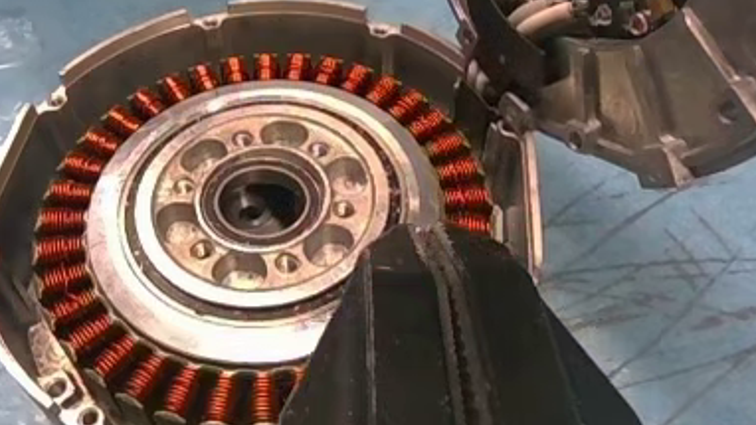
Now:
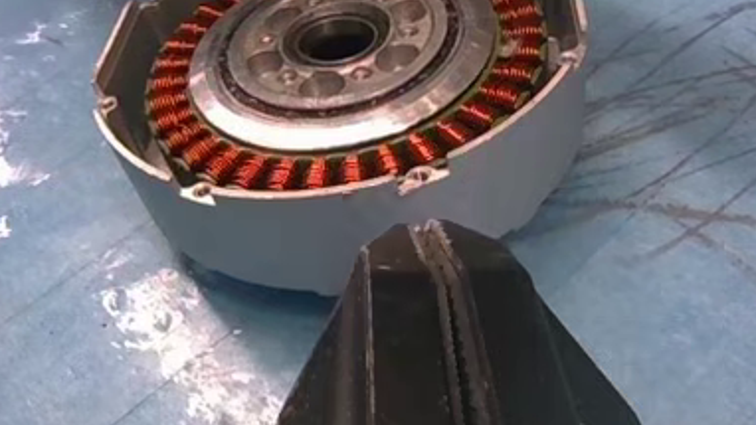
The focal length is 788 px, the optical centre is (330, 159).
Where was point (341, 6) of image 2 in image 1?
[272, 152]
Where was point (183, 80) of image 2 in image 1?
[80, 219]
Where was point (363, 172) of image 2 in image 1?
[274, 401]
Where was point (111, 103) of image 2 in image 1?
out of view
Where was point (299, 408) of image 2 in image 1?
on the gripper
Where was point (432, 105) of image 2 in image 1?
hidden
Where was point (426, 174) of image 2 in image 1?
out of view
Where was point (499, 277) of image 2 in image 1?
on the gripper
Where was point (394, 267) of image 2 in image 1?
on the gripper
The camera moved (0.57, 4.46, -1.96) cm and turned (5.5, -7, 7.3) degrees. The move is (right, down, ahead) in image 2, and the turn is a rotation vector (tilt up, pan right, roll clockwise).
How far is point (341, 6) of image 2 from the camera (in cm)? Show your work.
In image 1: (272, 152)
Lens distortion: small
Corrected for the turn = (272, 152) rotated by (-5.5, 7, -7.3) degrees = (373, 229)
Parallax in y = 229 - 6 = 223 px
Pixels from centre = 229 - 159 = 70 px
Depth = (focal length * move down - pixels from centre * move ahead) / parallax = (788 * 4.46 - 70 * (-1.96)) / 223 = (3514.48 - (-137.2)) / 223 = 3651.68 / 223 = 16.4 cm
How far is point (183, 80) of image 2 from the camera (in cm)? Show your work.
In image 1: (80, 219)
Lens distortion: small
Corrected for the turn = (80, 219) rotated by (-5.5, 7, -7.3) degrees = (194, 318)
Parallax in y = 318 - 80 = 238 px
Pixels from centre = 318 - 159 = 159 px
Depth = (focal length * move down - pixels from centre * move ahead) / parallax = (788 * 4.46 - 159 * (-1.96)) / 238 = (3514.48 - (-311.64)) / 238 = 3826.12 / 238 = 16.1 cm
